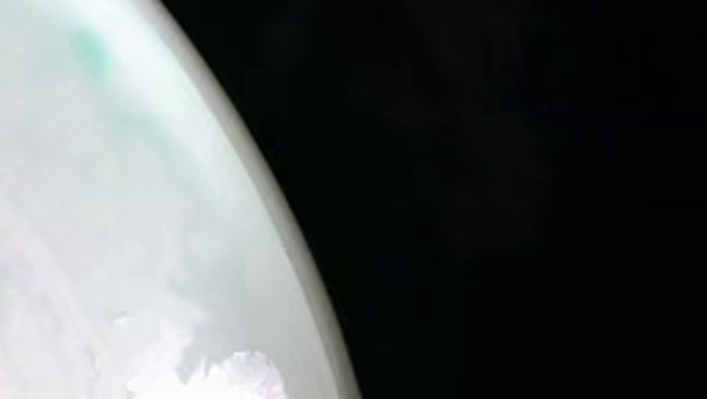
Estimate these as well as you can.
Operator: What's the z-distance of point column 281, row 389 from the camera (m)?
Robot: approx. 0.099 meters
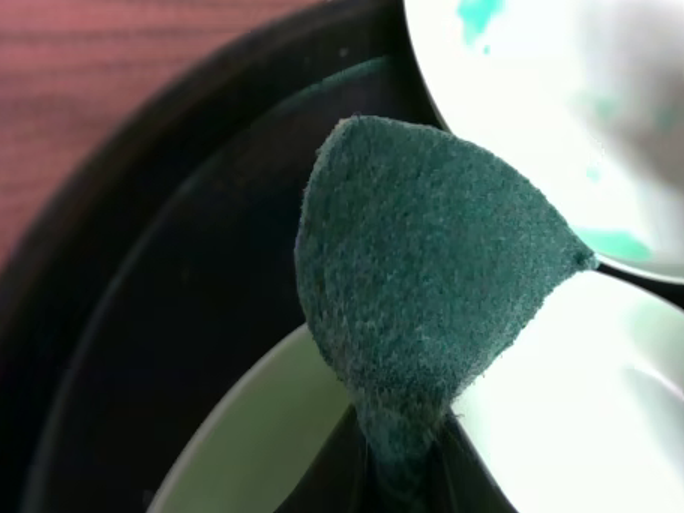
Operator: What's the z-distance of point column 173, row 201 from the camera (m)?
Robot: approx. 0.150 meters
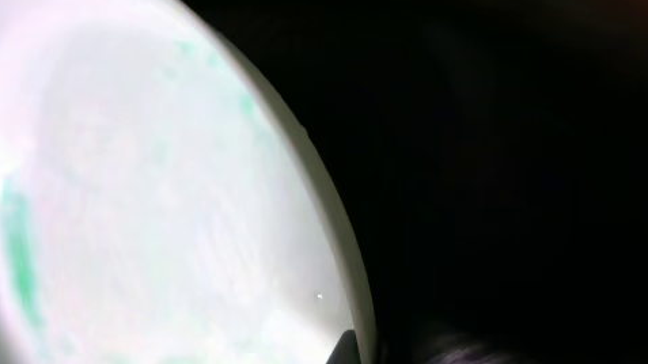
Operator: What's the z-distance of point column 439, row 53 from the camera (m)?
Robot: approx. 0.106 meters
